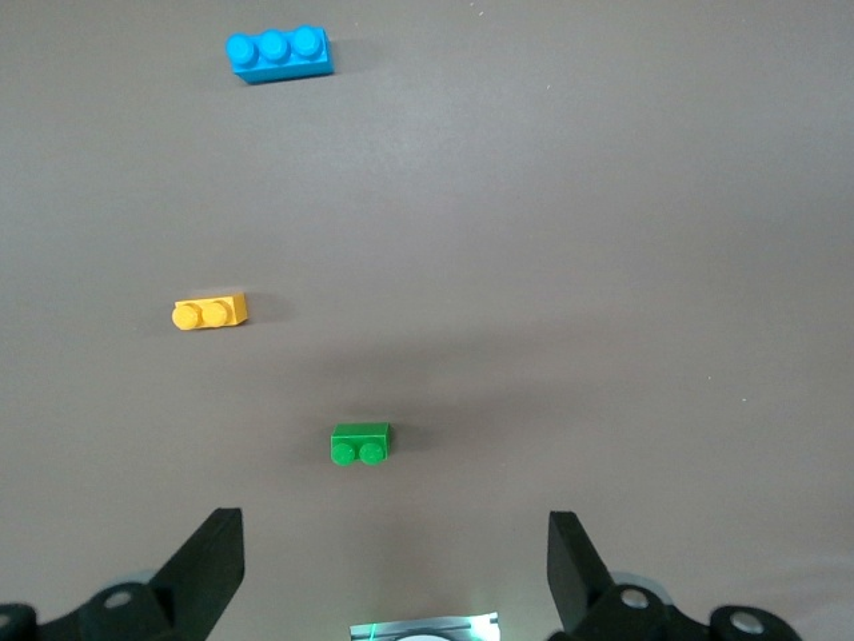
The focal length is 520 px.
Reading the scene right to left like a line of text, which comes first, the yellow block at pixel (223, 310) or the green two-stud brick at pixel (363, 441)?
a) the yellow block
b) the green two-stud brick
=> b
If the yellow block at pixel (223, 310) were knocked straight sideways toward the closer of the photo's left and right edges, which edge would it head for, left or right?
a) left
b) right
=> a
